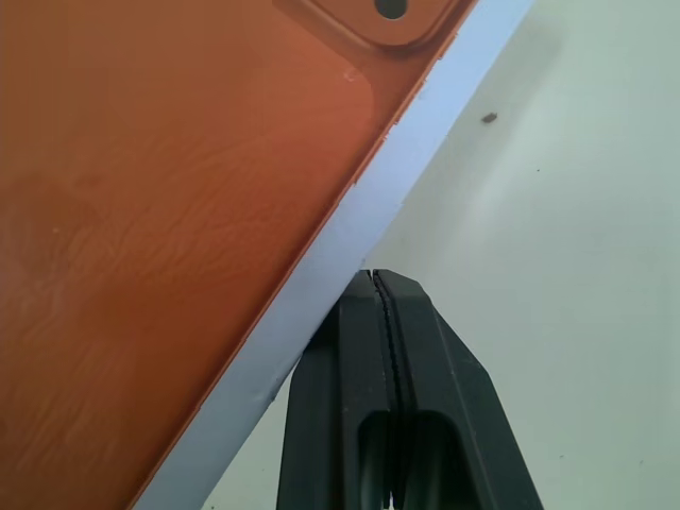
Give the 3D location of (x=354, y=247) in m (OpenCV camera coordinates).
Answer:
(0.004, -0.001, 0.074)

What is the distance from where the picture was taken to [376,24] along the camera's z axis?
0.279ft

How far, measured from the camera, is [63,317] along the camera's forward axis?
77 mm

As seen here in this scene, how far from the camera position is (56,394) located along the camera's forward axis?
74 millimetres

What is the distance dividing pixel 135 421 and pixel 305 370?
0.032 meters

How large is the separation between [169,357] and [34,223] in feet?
0.118

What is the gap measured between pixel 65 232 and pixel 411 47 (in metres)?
0.077

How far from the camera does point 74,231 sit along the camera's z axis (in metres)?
0.078

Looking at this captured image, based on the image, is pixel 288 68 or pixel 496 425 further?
pixel 288 68

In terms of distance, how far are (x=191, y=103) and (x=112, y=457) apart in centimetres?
6.7

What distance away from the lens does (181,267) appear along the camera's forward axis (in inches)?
3.08

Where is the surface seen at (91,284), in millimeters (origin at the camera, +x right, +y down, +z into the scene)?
(-45, 6, 78)

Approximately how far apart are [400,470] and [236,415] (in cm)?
2.8

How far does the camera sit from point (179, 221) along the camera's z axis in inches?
3.11

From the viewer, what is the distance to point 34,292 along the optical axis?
7.8 cm

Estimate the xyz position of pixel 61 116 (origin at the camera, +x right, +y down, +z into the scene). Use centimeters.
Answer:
(-5.2, -2.7, 8.0)

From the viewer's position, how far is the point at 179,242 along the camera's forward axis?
0.079m

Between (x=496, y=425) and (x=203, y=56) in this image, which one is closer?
(x=496, y=425)

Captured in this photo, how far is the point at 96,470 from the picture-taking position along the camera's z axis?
0.239 ft
